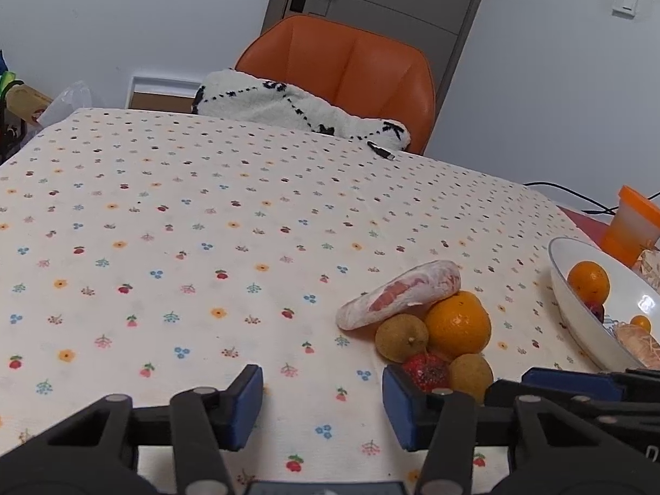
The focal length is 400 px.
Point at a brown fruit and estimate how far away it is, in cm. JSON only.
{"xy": [402, 338], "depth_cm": 19.5}
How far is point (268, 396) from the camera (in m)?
0.17
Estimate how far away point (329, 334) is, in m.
0.21
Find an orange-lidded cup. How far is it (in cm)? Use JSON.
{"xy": [639, 223], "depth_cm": 43.8}
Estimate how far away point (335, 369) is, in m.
0.20
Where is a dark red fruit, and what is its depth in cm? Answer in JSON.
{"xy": [429, 372], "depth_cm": 18.2}
